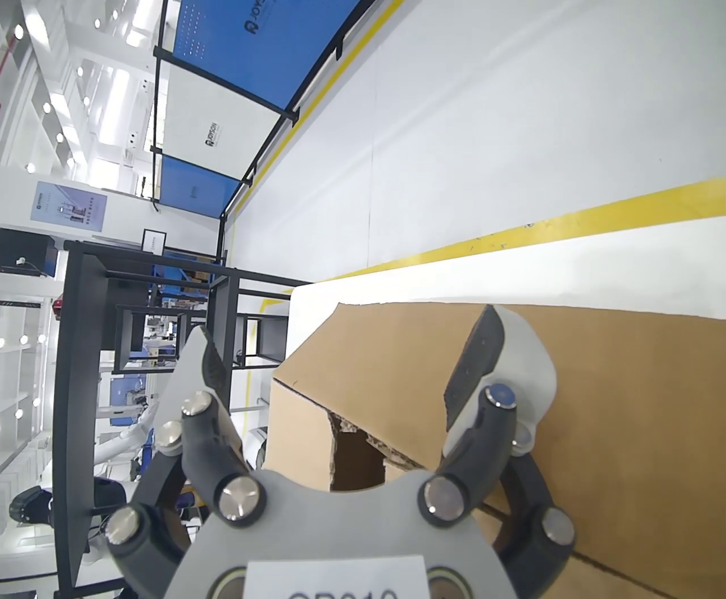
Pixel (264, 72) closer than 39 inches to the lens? no
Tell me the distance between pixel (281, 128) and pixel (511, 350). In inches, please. That's roughly 130.6 inches.
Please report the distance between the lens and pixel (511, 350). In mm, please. The depth is 77 millimeters.
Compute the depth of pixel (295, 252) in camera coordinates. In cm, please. About 218.8 centimeters from the camera.
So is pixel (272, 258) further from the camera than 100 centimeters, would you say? yes
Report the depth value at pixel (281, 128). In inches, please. Close to 108.2 inches.
